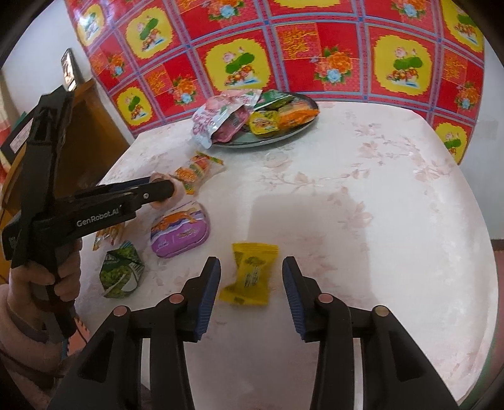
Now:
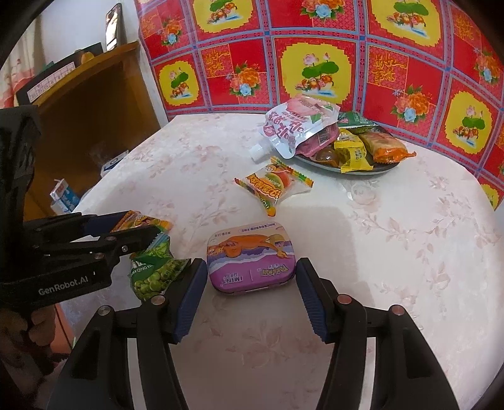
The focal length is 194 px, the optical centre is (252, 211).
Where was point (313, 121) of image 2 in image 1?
[221, 112]
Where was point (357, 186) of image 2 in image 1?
[270, 153]
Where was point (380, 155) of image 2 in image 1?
[282, 121]
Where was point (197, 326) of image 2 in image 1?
[148, 283]
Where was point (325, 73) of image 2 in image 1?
[244, 65]
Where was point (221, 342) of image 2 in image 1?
[161, 291]
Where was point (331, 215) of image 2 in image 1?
[241, 183]
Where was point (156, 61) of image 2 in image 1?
[112, 92]
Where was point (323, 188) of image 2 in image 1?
[238, 163]
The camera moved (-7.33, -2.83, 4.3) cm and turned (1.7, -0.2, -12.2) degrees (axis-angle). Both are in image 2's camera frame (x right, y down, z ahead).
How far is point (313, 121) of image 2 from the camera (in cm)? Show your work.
In image 1: (221, 112)
Lens distortion: too large to triangulate
Depth by eye ≈ 17.4 cm
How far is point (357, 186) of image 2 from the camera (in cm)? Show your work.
In image 1: (270, 153)
Lens distortion: too large to triangulate
Depth by eye ≈ 17.7 cm
